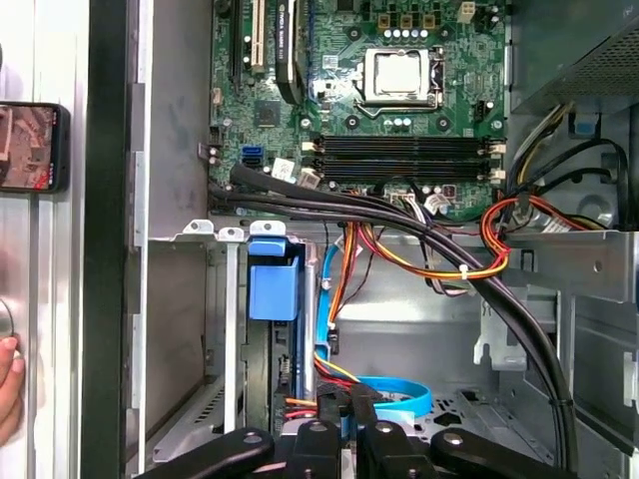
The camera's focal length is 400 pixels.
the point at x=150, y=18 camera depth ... 18 centimeters
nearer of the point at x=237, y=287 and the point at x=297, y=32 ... the point at x=237, y=287
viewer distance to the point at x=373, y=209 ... 26 centimeters
